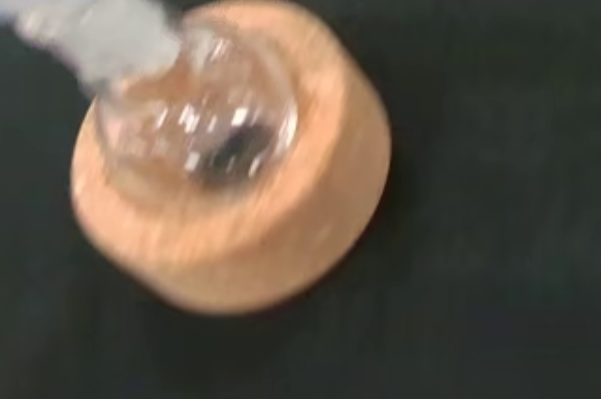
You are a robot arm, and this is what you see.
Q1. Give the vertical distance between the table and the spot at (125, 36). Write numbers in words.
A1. Eighty millimetres

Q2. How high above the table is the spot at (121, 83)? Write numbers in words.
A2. Sixty-seven millimetres

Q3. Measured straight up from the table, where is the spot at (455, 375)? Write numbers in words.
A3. Zero millimetres

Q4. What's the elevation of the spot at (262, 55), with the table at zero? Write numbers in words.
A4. Forty-three millimetres

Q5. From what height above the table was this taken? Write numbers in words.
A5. Two hundred forty-four millimetres

